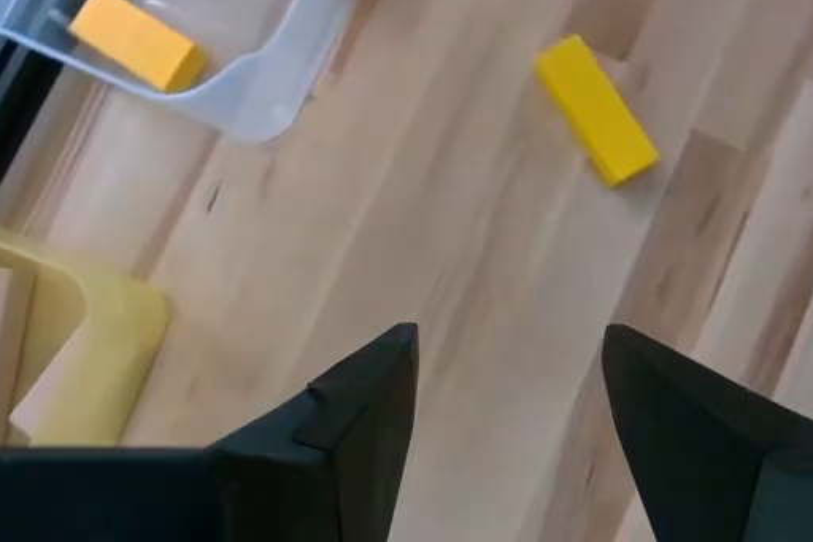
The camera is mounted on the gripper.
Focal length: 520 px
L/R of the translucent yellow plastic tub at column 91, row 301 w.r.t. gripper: left
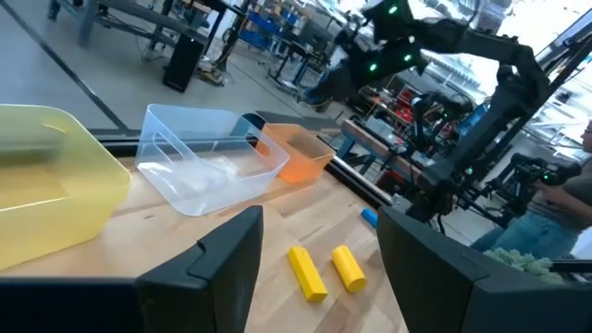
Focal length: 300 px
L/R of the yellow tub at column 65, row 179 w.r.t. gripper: left
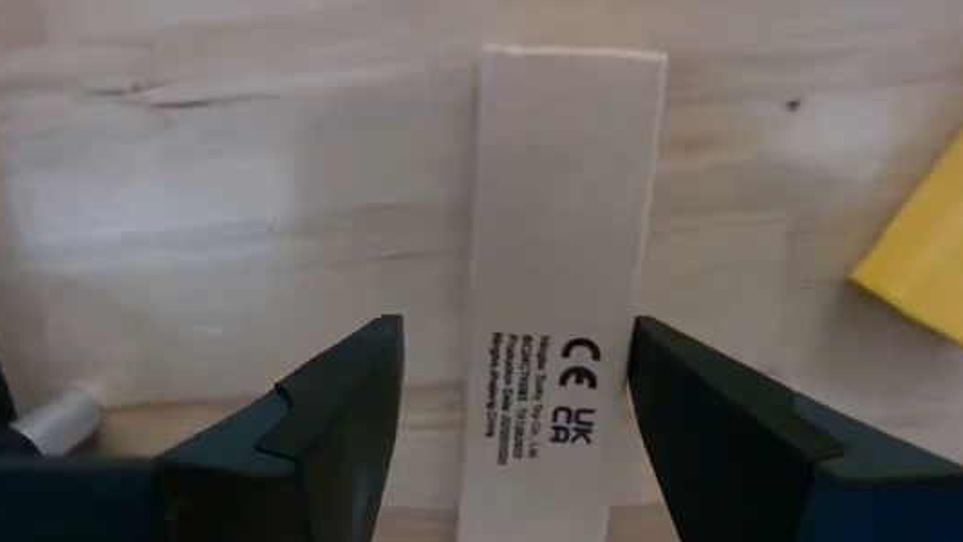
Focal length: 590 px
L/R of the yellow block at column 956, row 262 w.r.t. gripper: right
